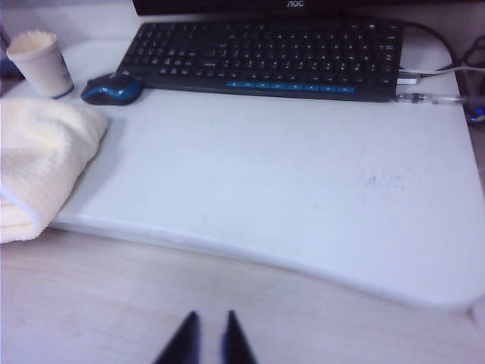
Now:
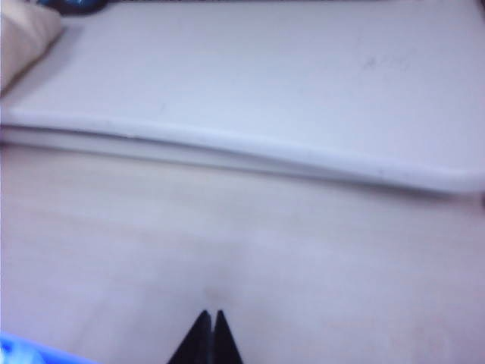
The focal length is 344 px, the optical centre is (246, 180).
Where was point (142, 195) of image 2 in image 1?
[186, 287]
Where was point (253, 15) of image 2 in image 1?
[272, 115]
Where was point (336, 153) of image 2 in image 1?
[347, 274]
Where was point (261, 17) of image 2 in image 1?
[279, 117]
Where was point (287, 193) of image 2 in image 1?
[306, 290]
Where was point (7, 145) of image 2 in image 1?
[64, 231]
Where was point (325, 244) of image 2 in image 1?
[338, 342]
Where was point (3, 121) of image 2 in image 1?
[70, 222]
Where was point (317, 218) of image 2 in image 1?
[331, 316]
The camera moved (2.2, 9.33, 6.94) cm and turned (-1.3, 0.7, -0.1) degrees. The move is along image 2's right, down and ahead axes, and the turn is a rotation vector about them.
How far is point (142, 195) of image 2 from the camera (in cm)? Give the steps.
Same point in image 1: (186, 287)
Lens distortion: small
Corrected for the turn = (186, 287) rotated by (1.3, -0.7, 0.1) degrees = (182, 279)
Shift in y = 279 − 195 = 84 px
Pixels from centre = 279 − 180 = 99 px
Depth = (focal length × move down − pixels from centre × move ahead) ÷ shift = (344 × 9.33 − 99 × 6.94) ÷ 84 = (3209.52 − 687.06) ÷ 84 = 2522.46 ÷ 84 = 30.0 cm
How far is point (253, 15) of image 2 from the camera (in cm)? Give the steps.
Same point in image 1: (272, 115)
Lens distortion: small
Corrected for the turn = (272, 115) rotated by (1.3, -0.7, 0.1) degrees = (268, 107)
Shift in y = 107 − 15 = 92 px
Pixels from centre = 107 − 180 = -73 px
Depth = (focal length × move down − pixels from centre × move ahead) ÷ shift = (344 × 9.33 − (-73) × 6.94) ÷ 92 = (3209.52 − (-506.62)) ÷ 92 = 3716.14 ÷ 92 = 40.4 cm
